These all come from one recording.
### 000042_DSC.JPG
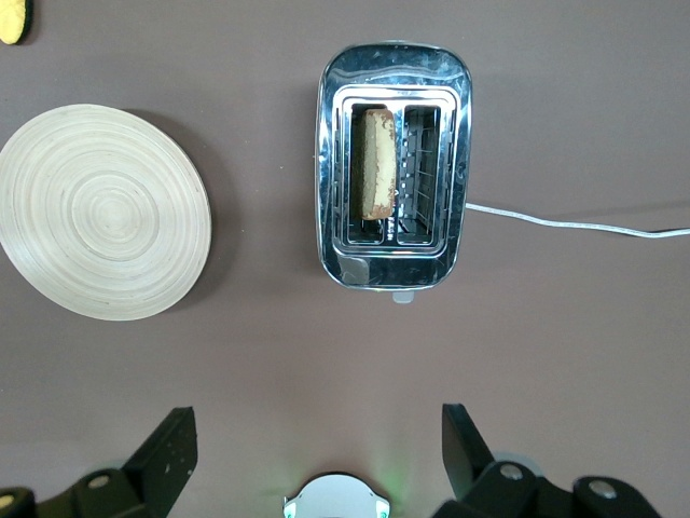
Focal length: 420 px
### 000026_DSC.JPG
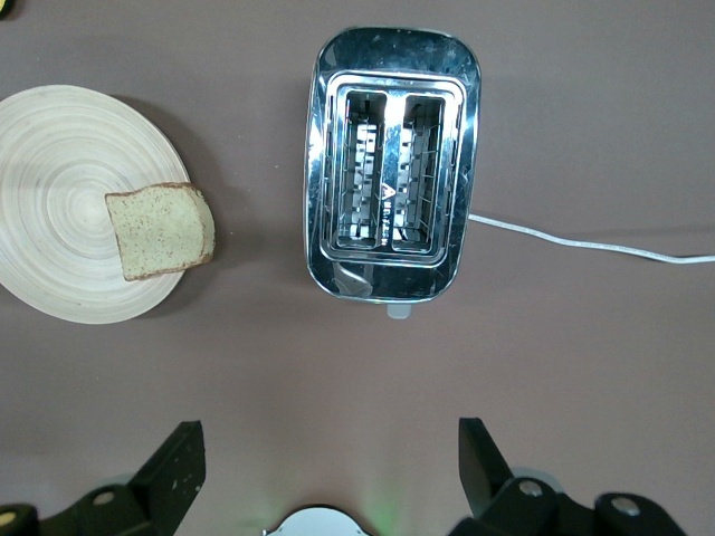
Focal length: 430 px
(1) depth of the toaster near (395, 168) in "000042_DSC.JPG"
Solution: It's 0.374 metres away.
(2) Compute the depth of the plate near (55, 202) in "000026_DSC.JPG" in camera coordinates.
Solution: 0.570 metres from the camera.
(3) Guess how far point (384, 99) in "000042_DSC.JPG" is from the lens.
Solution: The depth is 0.403 metres.
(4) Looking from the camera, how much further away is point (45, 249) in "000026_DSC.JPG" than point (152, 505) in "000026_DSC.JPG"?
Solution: I'd say 0.465 metres.
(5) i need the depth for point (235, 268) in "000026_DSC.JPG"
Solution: I'd estimate 0.604 metres.
